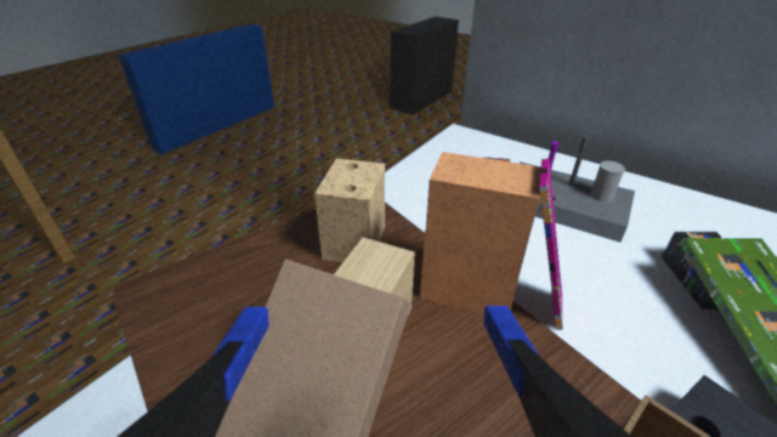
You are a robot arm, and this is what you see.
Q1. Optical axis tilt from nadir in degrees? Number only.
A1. 53

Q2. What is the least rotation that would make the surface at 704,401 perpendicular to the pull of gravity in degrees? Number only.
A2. 0

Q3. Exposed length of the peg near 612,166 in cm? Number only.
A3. 3.8

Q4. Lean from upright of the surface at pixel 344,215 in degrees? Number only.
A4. 0

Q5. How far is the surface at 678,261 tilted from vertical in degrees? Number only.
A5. 0

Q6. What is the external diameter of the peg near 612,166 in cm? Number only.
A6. 2.5

